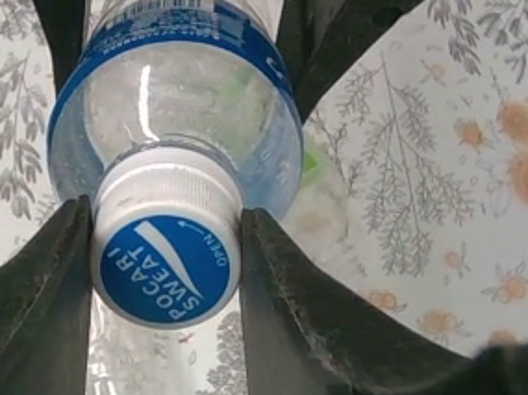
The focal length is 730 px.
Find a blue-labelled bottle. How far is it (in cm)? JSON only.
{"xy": [176, 127], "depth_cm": 15.9}
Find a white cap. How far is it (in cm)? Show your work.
Location: (167, 201)
Edges: (163, 329), (169, 147)
Size in pixels = √((169 - 163)² + (329 - 147)²) = 182 px
True size ≈ 3.5 cm
Depth = focal length · true size / size in pixels = 730 · 3.5 / 182 = 14.0 cm
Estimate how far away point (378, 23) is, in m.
0.193
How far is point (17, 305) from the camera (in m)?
0.092
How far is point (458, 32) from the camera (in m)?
0.521
